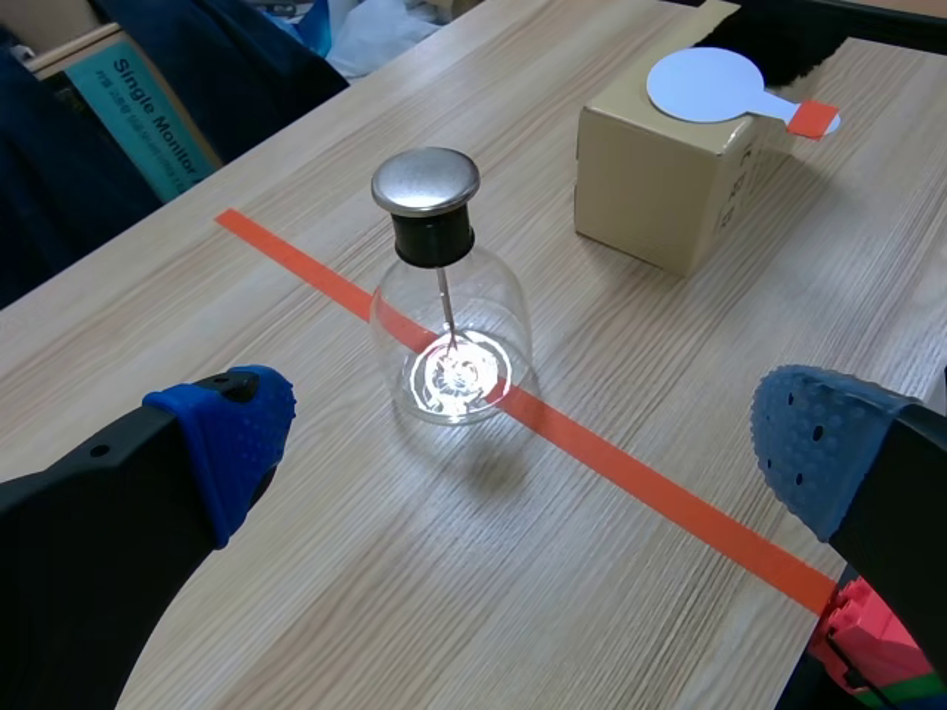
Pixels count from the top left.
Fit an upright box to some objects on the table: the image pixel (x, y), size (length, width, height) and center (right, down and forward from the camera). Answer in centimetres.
1. clear glass bottle: [452, 330], [8.3, 5.9, 15.4], [-1.5, -2.2, 31.5] cm

